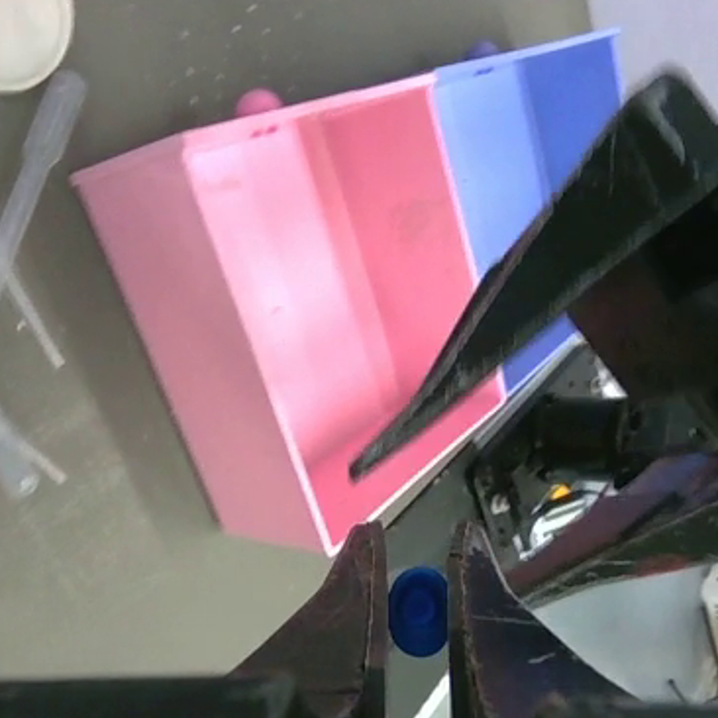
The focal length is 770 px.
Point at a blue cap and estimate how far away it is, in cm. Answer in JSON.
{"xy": [420, 589], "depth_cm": 11.4}
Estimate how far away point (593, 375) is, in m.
0.64
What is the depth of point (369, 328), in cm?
43.0
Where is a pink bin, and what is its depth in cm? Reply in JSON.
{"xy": [285, 246], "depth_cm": 37.8}
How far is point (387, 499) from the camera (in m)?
0.34
